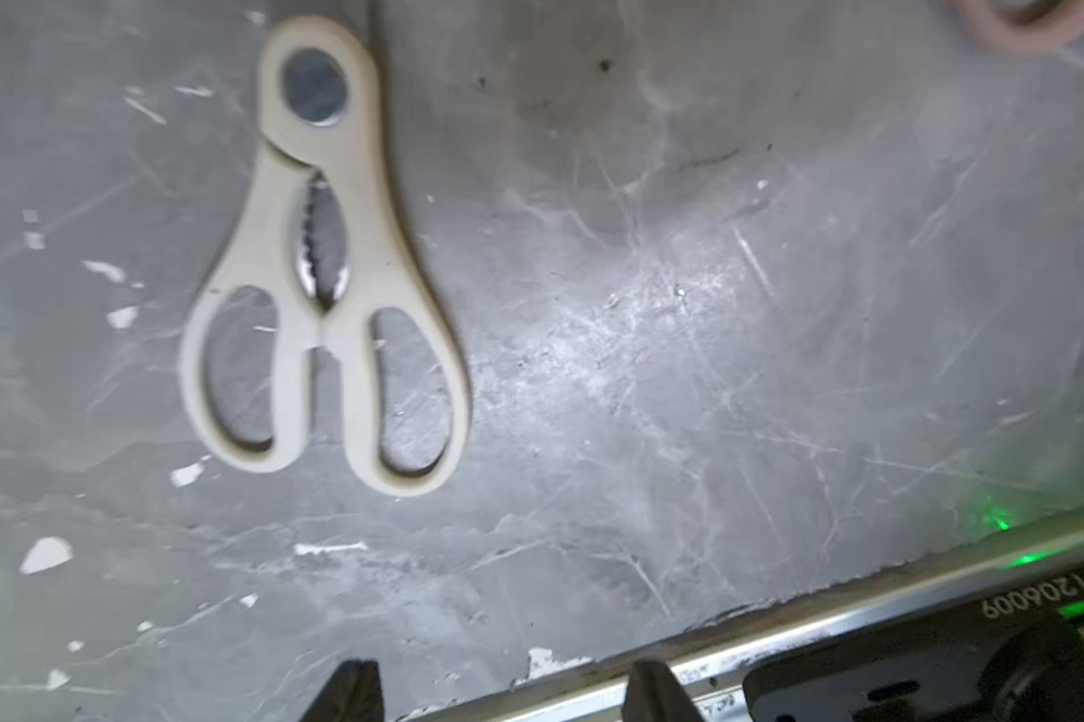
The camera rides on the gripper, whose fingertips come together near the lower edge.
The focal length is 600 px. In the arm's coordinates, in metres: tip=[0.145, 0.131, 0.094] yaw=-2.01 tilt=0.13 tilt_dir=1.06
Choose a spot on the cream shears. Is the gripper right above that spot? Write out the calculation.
Cream shears: at (326, 277)
Going straight down, the gripper lands at: (529, 380)
Error right in the image ~ -0.061 m
Error up in the image ~ 0.028 m
Image right, in the arm's axes = (cos(yaw), sin(yaw)) = (cos(-2.01), sin(-2.01)) = (-0.425, -0.905)
Image up, in the arm's axes = (-sin(yaw), cos(yaw)) = (0.905, -0.425)
Move = error right * image right + error up * image up = -0.061 * (-0.425, -0.905) + 0.028 * (0.905, -0.425) = (0.051, 0.043) m
Goal = tip + move = (0.145, 0.131) + (0.051, 0.043) = (0.196, 0.174) m
Length of the move = sqrt(0.051**2 + 0.043**2) = 0.067 m
Lined up (within 0.02 m)? 0.067 >= 0.02, so no
